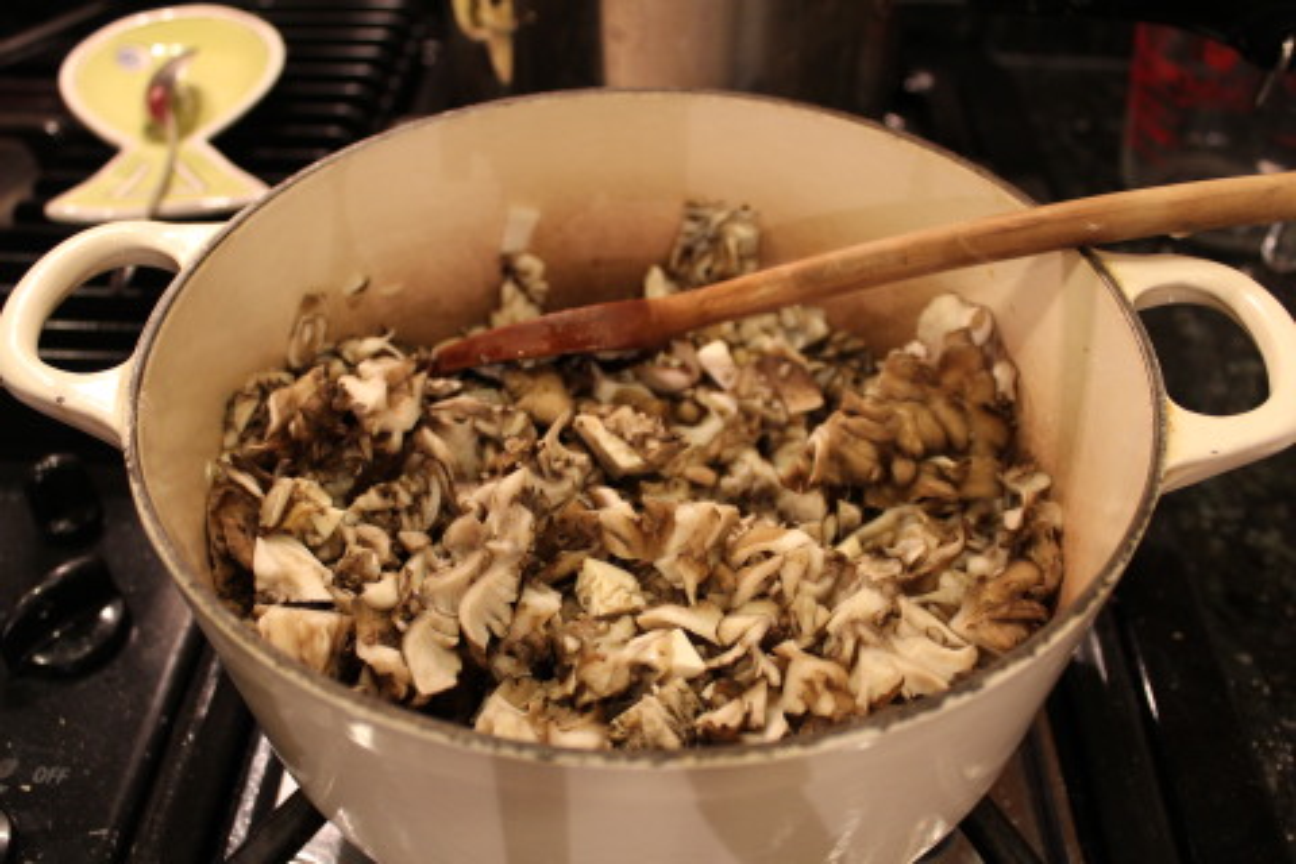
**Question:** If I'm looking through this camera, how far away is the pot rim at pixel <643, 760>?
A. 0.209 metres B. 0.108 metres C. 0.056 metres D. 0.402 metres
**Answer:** D

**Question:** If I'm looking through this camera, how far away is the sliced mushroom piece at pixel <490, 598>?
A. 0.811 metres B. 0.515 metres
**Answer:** B

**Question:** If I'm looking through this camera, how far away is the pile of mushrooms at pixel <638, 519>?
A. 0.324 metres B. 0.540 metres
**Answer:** B

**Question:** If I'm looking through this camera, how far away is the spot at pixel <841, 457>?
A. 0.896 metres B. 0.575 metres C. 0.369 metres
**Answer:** B

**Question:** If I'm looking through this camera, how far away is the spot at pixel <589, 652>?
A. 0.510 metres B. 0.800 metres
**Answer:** A

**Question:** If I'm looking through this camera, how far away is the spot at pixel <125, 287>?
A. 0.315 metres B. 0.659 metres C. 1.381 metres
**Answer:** B

